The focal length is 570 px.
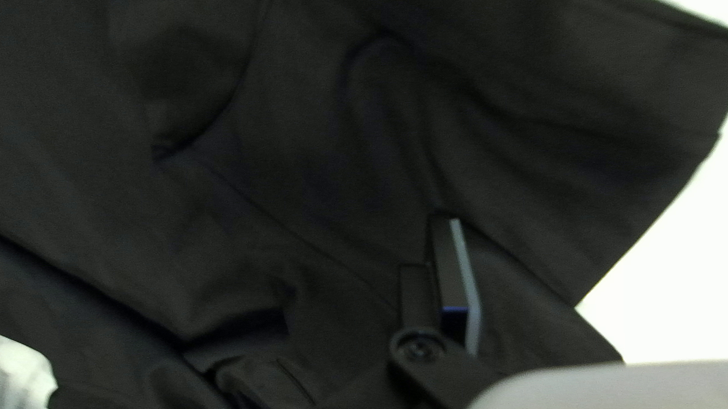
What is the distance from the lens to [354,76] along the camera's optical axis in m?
0.215

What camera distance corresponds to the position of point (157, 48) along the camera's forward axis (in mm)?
237

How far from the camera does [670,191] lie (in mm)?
203

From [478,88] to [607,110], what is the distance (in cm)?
4.4

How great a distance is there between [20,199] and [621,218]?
0.307 meters

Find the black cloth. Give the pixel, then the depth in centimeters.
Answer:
(545, 132), 20.5 centimeters

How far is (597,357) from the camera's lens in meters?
0.245

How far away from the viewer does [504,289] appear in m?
0.242

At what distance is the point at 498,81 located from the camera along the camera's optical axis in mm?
200

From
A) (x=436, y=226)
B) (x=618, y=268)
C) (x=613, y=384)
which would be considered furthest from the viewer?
(x=618, y=268)

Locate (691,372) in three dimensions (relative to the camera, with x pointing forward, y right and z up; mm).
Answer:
(74, 44, -22)

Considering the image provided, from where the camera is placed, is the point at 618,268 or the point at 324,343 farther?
the point at 324,343

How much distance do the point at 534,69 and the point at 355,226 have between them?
9.4 centimetres

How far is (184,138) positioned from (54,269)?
0.152 meters

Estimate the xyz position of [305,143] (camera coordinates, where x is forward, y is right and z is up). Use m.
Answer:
(0.233, -0.023, 0.024)

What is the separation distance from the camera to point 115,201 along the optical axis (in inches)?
11.82

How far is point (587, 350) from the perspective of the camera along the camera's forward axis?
0.245 m

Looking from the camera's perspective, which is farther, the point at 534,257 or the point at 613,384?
the point at 534,257
